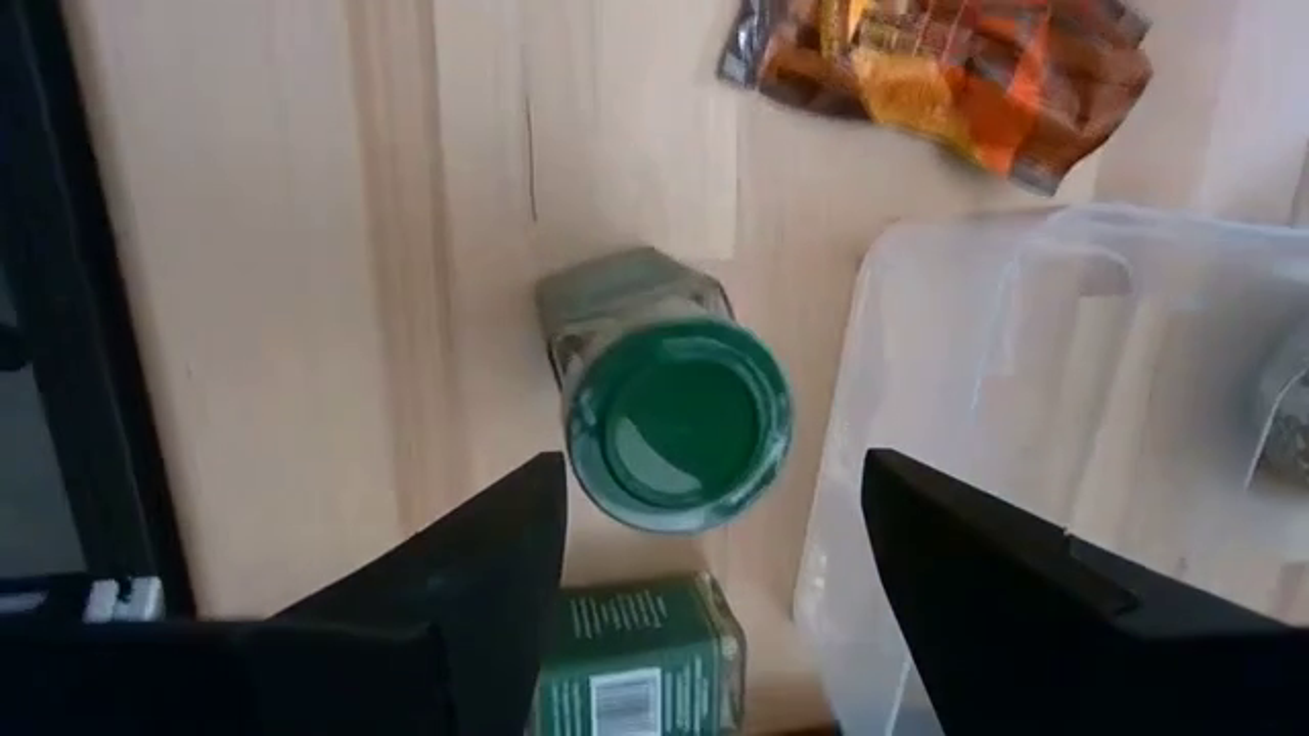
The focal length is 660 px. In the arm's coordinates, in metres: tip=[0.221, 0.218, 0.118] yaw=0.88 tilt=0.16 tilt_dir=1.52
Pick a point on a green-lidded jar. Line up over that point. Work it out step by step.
Green-lidded jar: pixel (673, 418)
Spot straight below the gripper: (697, 442)
Error right in the image ≈ -0.004 m
Error up in the image ≈ 0.005 m
Image right, in the arm's axes = (cos(yaw), sin(yaw)) = (cos(0.88), sin(0.88)) = (0.637, 0.771)
Image up, in the arm's axes = (-sin(yaw), cos(yaw)) = (-0.771, 0.637)
Move = error right · image right + error up · image up = -0.004 · (0.637, 0.771) + 0.005 · (-0.771, 0.637) = (-0.006, 0.000) m
New position = tip + move = (0.221, 0.218) + (-0.006, 0.000) = (0.215, 0.218) m
Length of the move = √((-0.006)² + 0.000²) = 0.006 m
Lined up before the move (within 0.02 m)? 0.006 < 0.02, so yes
